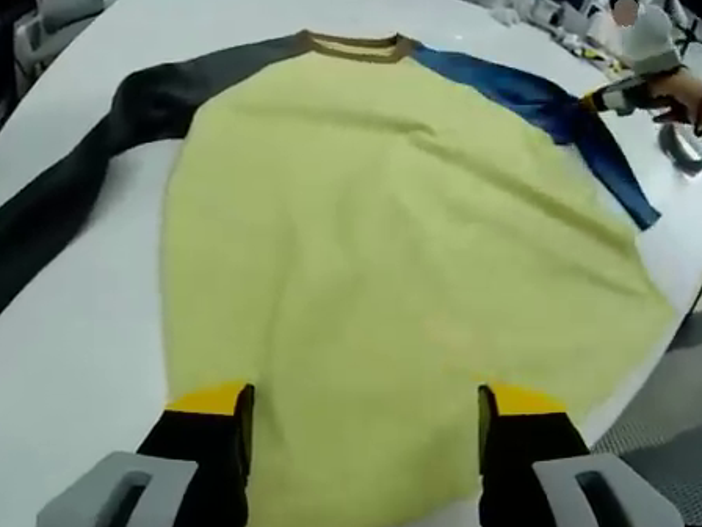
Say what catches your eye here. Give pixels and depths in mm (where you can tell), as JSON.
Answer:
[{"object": "long-sleeved garment", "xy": [386, 243], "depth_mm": 180}, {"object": "blue sleeve", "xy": [558, 118], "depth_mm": 326}, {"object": "dark grey sleeve", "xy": [49, 204]}, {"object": "white table", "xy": [49, 385]}]

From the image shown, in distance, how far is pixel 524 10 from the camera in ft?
4.077

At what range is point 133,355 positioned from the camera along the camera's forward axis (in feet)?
0.397

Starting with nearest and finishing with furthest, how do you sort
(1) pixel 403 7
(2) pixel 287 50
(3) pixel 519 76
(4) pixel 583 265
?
(4) pixel 583 265 → (2) pixel 287 50 → (3) pixel 519 76 → (1) pixel 403 7

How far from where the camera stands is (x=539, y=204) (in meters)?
0.227

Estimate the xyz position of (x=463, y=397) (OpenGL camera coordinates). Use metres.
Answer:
(0.051, -0.063, -0.139)

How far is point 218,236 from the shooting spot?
0.163 meters

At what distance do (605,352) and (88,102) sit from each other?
465mm

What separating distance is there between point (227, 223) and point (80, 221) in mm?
97

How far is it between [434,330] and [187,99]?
9.34 inches

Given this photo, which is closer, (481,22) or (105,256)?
(105,256)

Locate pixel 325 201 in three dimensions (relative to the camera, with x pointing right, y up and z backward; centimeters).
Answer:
(-1.5, 3.5, -18.9)

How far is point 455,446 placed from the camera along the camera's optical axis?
4.94 inches

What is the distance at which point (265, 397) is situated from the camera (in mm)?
125

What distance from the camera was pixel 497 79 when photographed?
33.5 cm

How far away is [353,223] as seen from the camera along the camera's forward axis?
7.21 inches

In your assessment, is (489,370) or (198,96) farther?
(198,96)

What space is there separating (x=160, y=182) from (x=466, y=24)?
76.5 centimetres
